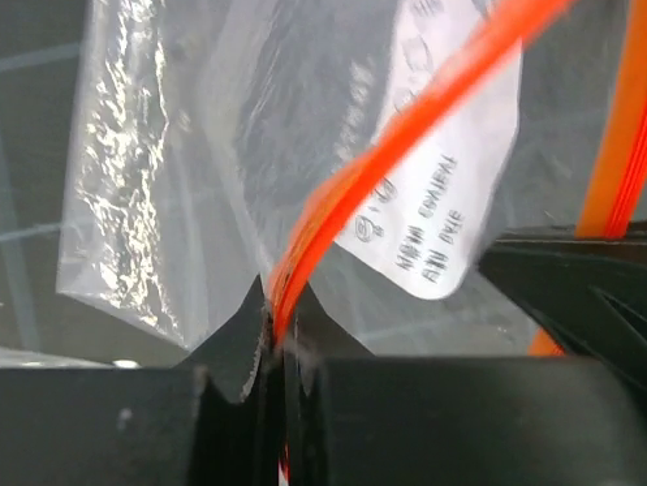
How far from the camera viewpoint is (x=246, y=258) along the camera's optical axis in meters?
0.325

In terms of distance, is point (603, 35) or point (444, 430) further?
point (603, 35)

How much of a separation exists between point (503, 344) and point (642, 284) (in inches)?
8.59

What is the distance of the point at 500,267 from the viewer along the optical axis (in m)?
0.164

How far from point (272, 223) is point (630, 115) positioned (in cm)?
22.9

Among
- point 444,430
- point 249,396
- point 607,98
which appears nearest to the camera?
point 444,430

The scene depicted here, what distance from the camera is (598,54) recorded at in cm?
33.4

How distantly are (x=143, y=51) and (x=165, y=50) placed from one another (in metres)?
0.014

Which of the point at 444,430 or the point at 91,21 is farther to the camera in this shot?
the point at 91,21

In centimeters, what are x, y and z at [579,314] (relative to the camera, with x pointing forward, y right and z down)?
(15.0, 7.3, 2.0)

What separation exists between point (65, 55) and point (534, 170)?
12.20 inches

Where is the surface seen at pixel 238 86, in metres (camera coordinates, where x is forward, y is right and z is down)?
(0.323, -0.055, -0.101)

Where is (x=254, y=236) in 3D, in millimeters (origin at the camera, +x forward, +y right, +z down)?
(326, -44, -4)

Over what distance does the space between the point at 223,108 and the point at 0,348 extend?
210mm

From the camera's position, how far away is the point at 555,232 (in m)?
0.157

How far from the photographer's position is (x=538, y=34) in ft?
1.086

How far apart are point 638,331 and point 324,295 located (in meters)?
0.208

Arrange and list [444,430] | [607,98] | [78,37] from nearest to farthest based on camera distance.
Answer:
[444,430] < [78,37] < [607,98]

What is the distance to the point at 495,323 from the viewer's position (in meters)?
0.337

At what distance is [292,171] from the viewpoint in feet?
1.063

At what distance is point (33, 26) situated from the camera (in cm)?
31.0

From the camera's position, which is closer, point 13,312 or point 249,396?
point 249,396

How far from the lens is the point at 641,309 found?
0.442 ft
